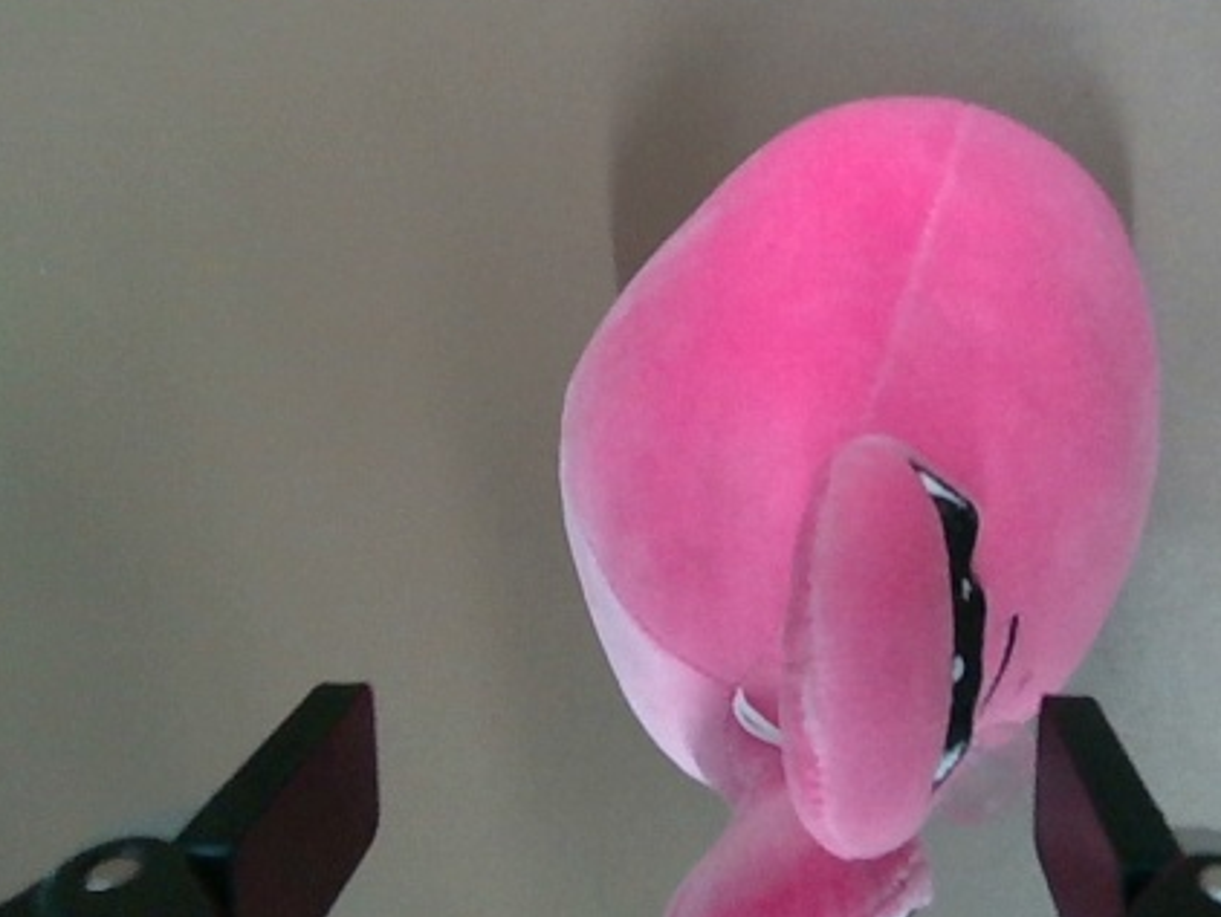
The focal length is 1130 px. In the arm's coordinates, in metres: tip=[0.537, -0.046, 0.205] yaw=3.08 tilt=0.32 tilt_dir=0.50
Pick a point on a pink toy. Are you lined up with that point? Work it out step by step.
Pink toy: pixel (863, 412)
Where the gripper would land: (784, 621)
Offset right in the picture ≈ 0.013 m
Offset up in the picture ≈ 0.038 m
Picture right, in the arm's axes = (cos(yaw), sin(yaw)) = (cos(3.08), sin(3.08)) = (-0.998, 0.062)
Picture up, in the arm's axes = (-sin(yaw), cos(yaw)) = (-0.062, -0.998)
Move = offset right × picture right + offset up × picture up = 0.013 × (-0.998, 0.062) + 0.038 × (-0.062, -0.998) = (-0.015, -0.037) m
Goal = tip + move = (0.537, -0.046) + (-0.015, -0.037) = (0.522, -0.083) m
Length of the move = √((-0.015)² + (-0.037)²) = 0.040 m
Lined up (within 0.02 m)? 0.040 ≥ 0.02, so no
